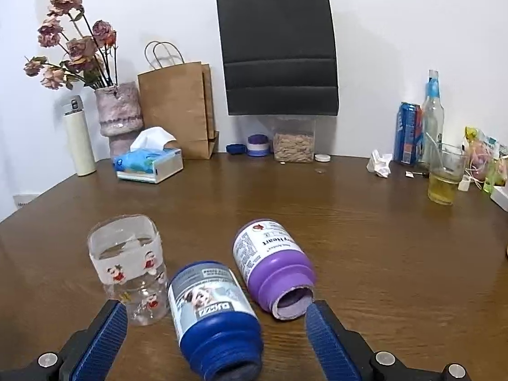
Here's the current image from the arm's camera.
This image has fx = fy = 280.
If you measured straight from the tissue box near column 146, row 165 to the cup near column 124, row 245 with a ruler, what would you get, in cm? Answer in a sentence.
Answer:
Measured point to point, the tissue box near column 146, row 165 and the cup near column 124, row 245 are 38.5 centimetres apart.
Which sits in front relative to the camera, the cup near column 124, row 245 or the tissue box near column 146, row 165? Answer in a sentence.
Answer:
Comparing how far the cup near column 124, row 245 and the tissue box near column 146, row 165 are from the camera, the nearer is the cup.
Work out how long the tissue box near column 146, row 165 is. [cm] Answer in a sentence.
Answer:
The longest measurement of the tissue box near column 146, row 165 is around 16.7 centimetres.
